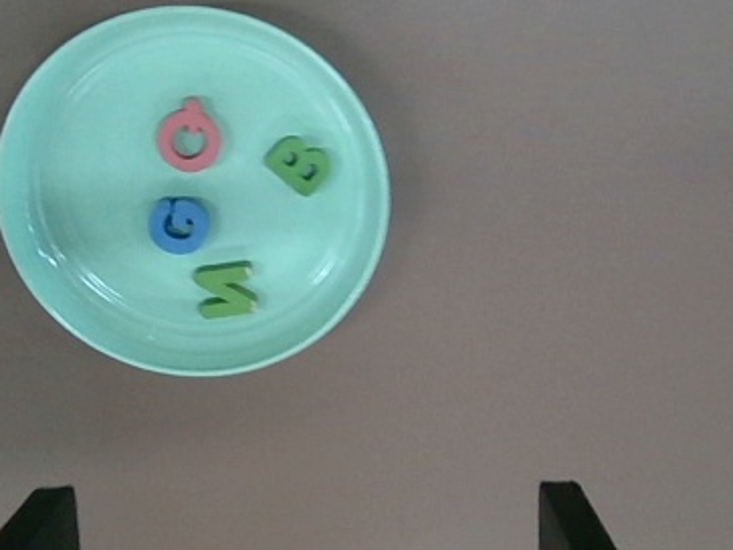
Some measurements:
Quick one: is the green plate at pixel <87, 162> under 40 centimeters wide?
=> yes
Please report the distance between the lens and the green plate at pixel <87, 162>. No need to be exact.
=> 41 centimeters
